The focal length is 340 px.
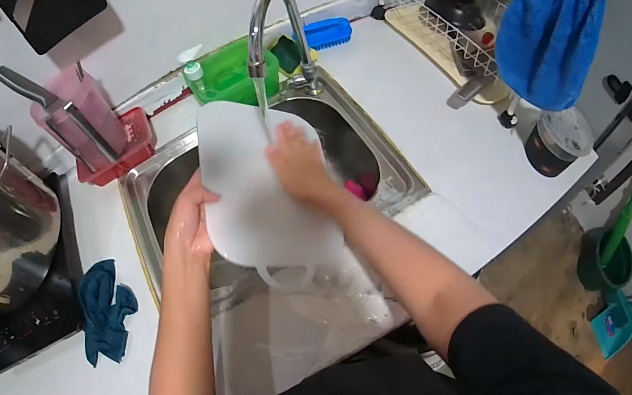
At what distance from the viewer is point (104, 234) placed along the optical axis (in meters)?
0.543

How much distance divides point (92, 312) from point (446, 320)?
50.6 centimetres

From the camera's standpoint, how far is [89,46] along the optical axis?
457 mm

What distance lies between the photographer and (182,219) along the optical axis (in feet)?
1.242

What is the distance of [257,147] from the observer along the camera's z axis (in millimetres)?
492

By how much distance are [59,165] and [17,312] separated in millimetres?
324

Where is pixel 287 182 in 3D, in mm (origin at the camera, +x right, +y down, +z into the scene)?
(-39, -20, 461)

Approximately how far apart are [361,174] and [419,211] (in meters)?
0.214

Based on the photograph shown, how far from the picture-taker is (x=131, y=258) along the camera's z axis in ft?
1.703

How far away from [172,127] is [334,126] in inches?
12.92

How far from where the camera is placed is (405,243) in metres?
0.371

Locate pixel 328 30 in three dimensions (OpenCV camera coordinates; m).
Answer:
(0.038, -0.365, 0.691)

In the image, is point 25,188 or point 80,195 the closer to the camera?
point 25,188

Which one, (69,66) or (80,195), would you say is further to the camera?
(80,195)

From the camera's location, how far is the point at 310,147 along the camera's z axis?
53.9 cm

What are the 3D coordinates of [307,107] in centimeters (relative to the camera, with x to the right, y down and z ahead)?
(-1.4, -18.0, 67.3)

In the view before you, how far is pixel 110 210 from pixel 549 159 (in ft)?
2.686

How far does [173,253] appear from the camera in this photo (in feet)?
1.211

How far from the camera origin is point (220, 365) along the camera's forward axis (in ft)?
1.430

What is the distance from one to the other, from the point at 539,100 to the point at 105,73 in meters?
0.786
